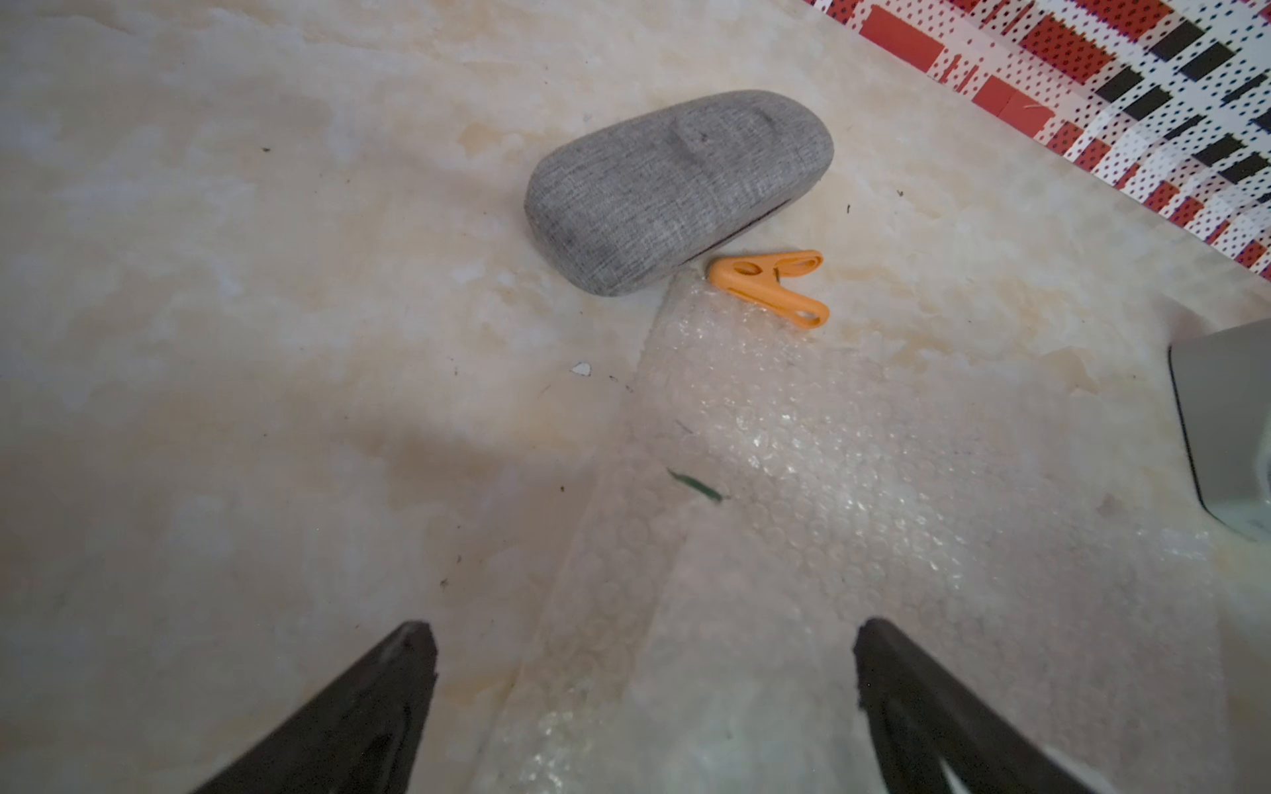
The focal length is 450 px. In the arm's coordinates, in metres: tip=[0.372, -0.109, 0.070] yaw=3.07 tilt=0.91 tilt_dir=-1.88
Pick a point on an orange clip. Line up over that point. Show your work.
Orange clip: pixel (771, 289)
Spot straight below the gripper: (590, 629)
Error right in the image ≈ 0.075 m
Error up in the image ≈ 0.130 m
Image right, in the arm's axes = (cos(yaw), sin(yaw)) = (cos(3.07), sin(3.07)) = (-0.997, 0.072)
Image up, in the arm's axes = (-sin(yaw), cos(yaw)) = (-0.072, -0.997)
Move = error right × image right + error up × image up = 0.075 × (-0.997, 0.072) + 0.130 × (-0.072, -0.997) = (-0.084, -0.124) m
Goal = tip + move = (0.372, -0.109) + (-0.084, -0.124) = (0.288, -0.233) m
Distance to move = √((-0.084)² + (-0.124)²) = 0.150 m
Lined up already (within 0.02 m)? 0.150 ≥ 0.02, so no
